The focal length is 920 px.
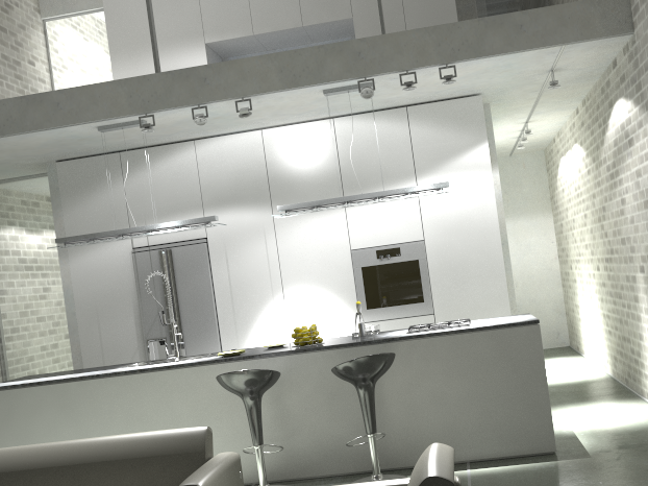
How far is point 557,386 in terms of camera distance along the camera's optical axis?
9.96m

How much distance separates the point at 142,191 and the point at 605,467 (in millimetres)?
5147

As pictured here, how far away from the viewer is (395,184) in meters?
8.72

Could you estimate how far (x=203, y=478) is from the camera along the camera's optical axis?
471 cm

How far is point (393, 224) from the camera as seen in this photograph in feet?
28.6

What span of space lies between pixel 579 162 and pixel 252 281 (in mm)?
4193

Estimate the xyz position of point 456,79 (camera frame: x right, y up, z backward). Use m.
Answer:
(1.12, 1.38, -7.88)

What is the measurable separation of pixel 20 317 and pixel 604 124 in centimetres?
631

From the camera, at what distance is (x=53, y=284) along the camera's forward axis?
9.87 m

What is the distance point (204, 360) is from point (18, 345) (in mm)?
3707

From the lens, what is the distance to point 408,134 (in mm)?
8717

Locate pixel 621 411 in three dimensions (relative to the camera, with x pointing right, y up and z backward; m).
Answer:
(2.59, -1.46, -7.96)

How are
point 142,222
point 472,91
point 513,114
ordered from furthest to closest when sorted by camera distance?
point 513,114
point 142,222
point 472,91

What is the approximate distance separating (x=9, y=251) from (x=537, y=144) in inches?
290

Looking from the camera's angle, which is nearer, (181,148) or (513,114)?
(181,148)

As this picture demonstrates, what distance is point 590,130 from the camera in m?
9.59

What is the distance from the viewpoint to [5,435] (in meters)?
7.20

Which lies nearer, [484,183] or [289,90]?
[289,90]

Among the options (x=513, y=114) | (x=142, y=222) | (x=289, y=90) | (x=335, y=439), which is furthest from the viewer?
(x=513, y=114)

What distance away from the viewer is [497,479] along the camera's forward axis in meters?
6.09

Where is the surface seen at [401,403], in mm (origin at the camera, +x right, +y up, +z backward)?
(573, -1181, -6772)

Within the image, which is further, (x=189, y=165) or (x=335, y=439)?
(x=189, y=165)

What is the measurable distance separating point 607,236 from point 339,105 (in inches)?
123
